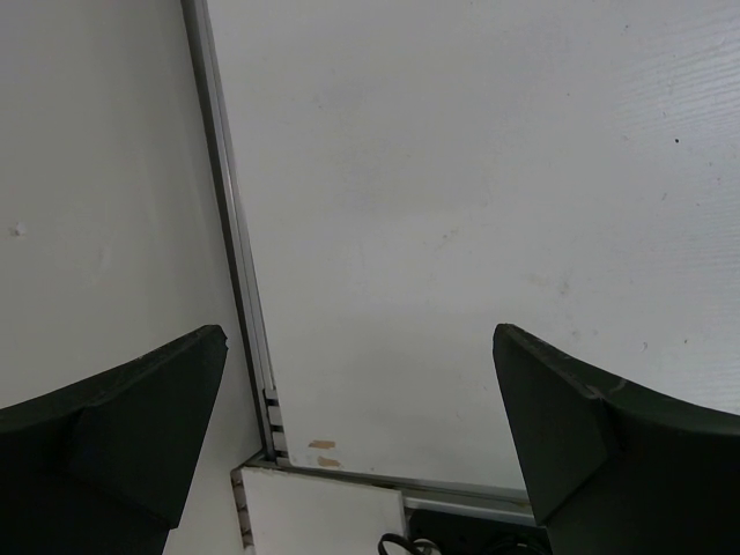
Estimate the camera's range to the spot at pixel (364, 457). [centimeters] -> The depth is 42.4 cm.
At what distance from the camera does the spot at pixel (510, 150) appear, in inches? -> Close to 12.8 in.
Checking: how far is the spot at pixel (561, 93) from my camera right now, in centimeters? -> About 30.4 cm from the camera.
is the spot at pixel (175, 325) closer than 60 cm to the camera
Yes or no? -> Yes.
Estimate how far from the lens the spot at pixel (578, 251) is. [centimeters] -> 31.4 cm.
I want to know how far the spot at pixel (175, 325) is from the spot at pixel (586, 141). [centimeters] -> Estimated: 40.5 cm.
